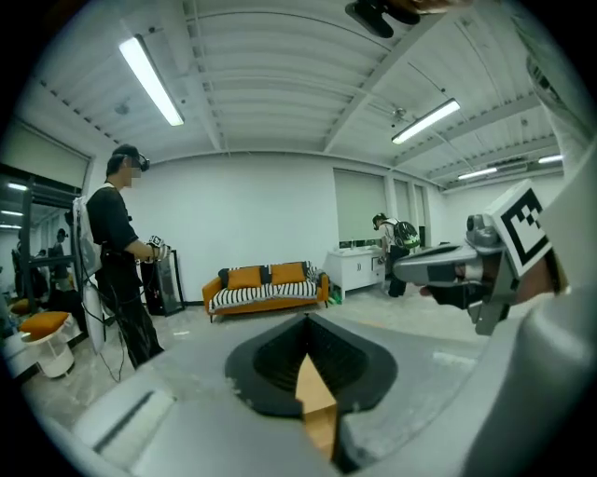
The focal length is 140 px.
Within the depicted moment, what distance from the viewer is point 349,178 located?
274.0cm

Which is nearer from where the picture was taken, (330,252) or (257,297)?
(257,297)

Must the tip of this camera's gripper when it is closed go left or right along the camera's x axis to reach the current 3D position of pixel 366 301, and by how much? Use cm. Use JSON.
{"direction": "right", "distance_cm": 98.5}

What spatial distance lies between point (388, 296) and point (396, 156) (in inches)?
118.36

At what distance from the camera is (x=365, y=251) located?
2272 mm

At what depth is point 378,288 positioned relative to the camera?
244.3 cm

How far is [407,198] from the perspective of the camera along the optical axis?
10.506ft

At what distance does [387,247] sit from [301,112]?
238.0 cm

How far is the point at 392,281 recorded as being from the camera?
6.901ft

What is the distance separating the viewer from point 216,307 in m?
1.506

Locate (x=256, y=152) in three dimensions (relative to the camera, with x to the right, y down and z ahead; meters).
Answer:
(-0.815, -1.604, 2.179)

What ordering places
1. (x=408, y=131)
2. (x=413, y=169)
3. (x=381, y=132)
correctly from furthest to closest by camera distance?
(x=413, y=169)
(x=381, y=132)
(x=408, y=131)

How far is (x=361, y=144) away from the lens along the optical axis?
2277mm

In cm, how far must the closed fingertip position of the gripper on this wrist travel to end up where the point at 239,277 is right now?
213.4

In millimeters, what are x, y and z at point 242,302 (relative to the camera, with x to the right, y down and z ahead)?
(-762, 751, 1603)

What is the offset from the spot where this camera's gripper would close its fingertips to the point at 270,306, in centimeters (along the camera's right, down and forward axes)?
(-42.2, 77.0, 159.4)

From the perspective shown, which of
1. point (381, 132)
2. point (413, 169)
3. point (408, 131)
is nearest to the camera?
point (408, 131)

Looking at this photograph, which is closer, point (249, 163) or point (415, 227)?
point (249, 163)

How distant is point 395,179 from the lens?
304.3cm

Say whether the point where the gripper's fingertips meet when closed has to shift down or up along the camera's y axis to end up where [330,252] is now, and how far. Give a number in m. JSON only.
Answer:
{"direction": "down", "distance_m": 0.133}

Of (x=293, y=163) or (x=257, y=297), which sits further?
(x=293, y=163)

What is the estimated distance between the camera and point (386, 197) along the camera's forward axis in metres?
3.017

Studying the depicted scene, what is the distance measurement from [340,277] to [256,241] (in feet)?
4.854

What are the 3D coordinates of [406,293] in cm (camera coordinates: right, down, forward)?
(182.3, 89.6, 208.6)

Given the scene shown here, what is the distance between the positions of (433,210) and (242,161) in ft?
16.412

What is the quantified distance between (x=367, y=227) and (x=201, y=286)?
3.423 m

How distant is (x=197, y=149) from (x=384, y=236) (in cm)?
341.4
